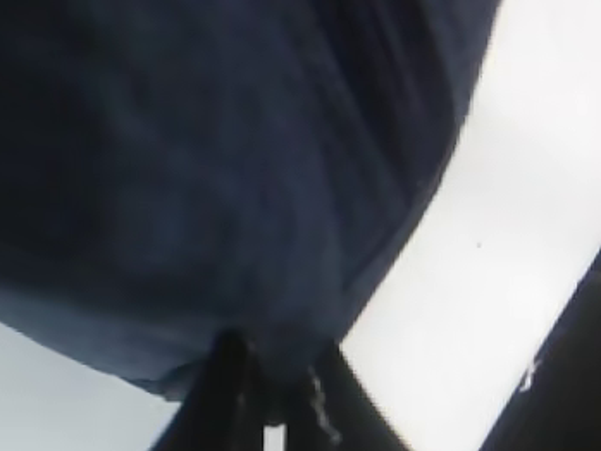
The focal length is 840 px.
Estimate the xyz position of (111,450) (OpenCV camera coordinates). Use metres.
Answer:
(-0.049, 0.058, 0.222)

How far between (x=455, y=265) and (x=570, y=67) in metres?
0.065

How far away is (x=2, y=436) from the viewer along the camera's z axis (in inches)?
8.56

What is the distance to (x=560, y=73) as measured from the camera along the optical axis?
0.242m

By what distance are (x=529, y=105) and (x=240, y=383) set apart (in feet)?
0.545

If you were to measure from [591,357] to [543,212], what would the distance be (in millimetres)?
459

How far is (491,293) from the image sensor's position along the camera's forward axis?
0.785 ft

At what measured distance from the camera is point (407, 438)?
9.33 inches

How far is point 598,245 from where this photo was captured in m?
0.243

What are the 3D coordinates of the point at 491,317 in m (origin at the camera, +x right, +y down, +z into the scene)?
(0.053, 0.025, 0.239)

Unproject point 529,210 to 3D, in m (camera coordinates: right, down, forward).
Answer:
(0.064, -0.004, 0.240)

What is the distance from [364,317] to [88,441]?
0.079m

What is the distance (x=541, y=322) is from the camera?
240 millimetres

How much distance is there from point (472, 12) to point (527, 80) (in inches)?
0.97

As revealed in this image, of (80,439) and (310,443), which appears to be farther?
(80,439)

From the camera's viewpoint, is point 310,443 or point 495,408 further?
point 495,408

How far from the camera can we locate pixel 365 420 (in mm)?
94

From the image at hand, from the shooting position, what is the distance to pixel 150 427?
0.223 m

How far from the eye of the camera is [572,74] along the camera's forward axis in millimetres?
242

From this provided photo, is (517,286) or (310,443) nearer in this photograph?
(310,443)
